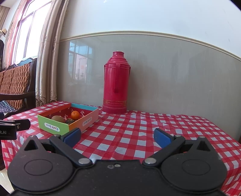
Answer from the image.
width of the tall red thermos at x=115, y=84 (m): 0.14
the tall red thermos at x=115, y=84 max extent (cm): 36
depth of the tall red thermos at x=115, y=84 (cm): 58
